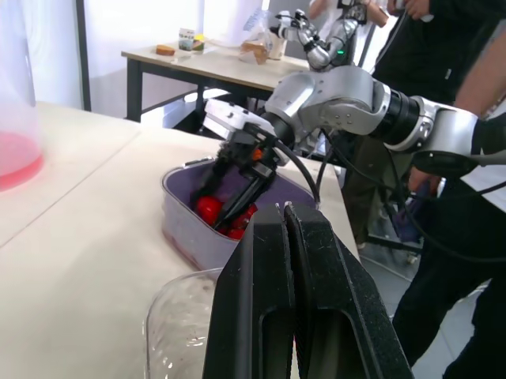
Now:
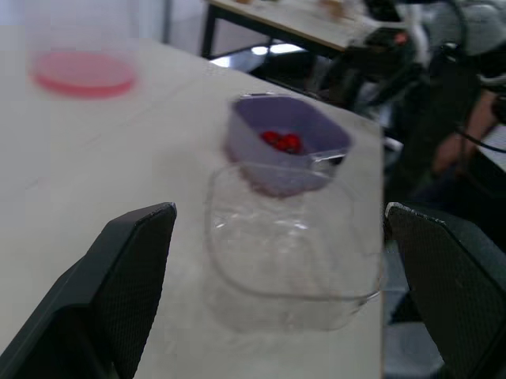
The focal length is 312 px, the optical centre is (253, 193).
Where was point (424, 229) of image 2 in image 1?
on the gripper
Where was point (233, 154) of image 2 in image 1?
[176, 243]
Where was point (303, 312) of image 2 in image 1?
out of view
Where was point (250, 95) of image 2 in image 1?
[184, 165]
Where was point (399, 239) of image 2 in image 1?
on the gripper
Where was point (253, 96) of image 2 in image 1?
[188, 166]
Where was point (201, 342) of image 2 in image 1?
out of view
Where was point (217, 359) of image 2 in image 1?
out of view
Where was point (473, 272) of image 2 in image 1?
on the gripper
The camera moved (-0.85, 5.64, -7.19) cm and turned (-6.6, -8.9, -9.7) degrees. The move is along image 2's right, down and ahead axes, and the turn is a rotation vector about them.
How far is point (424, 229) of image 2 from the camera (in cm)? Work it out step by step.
In image 1: it moves with the camera, so can't triangulate
Depth by eye ≈ 8.1 cm
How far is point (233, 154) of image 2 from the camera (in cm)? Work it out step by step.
In image 1: (176, 243)
Lens distortion: small
With the camera's turn undone = (176, 243) rotated by (6.6, 8.9, 9.7) degrees = (222, 197)
Disparity in y = 197 - 154 = 43 px
Pixels from centre = 197 - 193 = 4 px
Depth = (focal length * move down - pixels from centre * move ahead) / disparity = (312 * 5.64 - 4 * (-7.19)) / 43 = (1759.68 - (-28.76)) / 43 = 1788.44 / 43 = 41.6 cm
